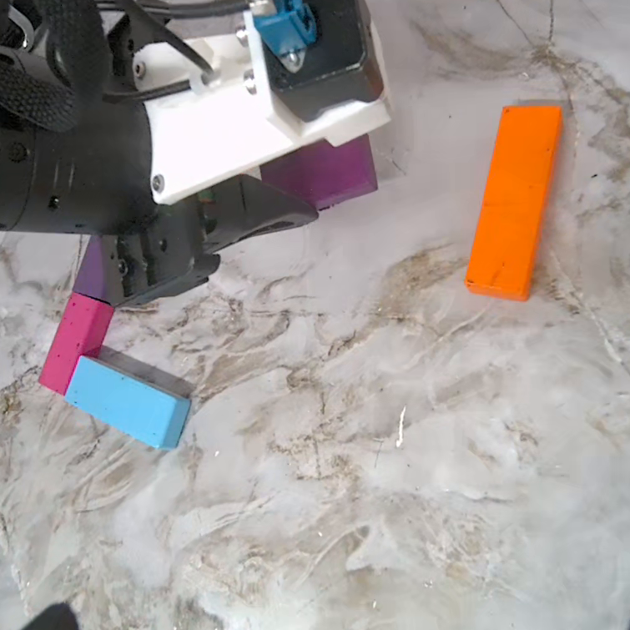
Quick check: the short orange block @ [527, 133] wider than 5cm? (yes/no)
No
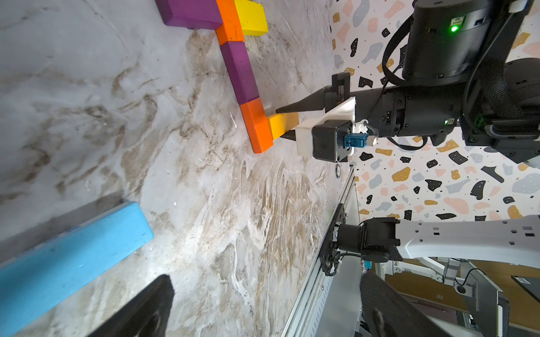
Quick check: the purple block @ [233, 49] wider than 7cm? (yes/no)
No
